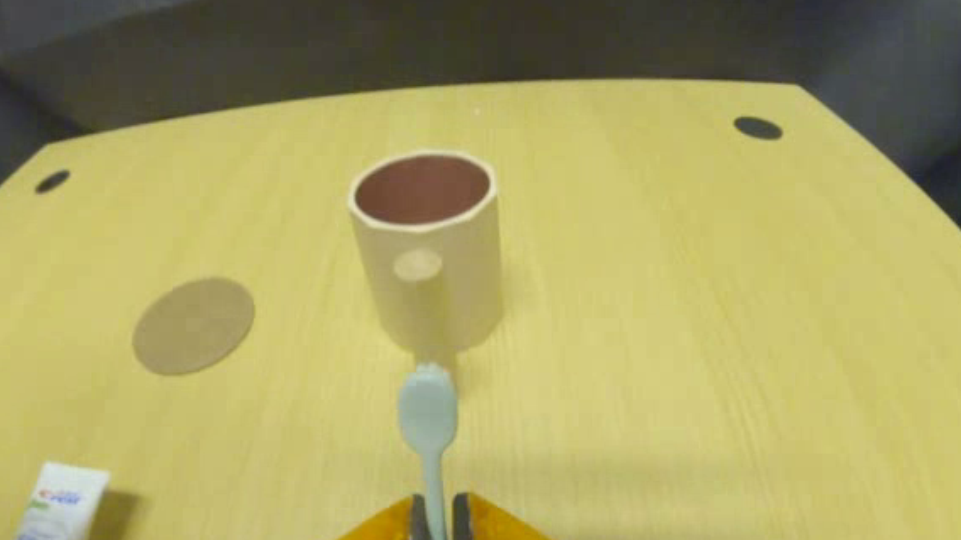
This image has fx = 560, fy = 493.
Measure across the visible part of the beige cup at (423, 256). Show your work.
Physical span ≈ 6.7 cm
Opposite edges: (362, 260), (499, 252)
Span in the image = √((499 - 362)² + (260 - 252)²) = 137 px
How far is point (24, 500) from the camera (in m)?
0.25
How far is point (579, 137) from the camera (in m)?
0.48
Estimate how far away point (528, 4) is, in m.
0.51
